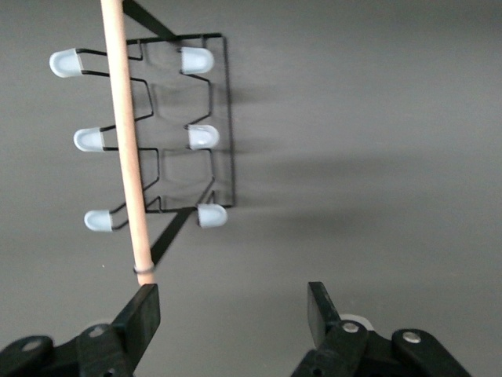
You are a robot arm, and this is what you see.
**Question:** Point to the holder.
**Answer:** (205, 137)

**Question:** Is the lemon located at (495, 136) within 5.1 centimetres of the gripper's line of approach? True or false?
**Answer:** not in this picture

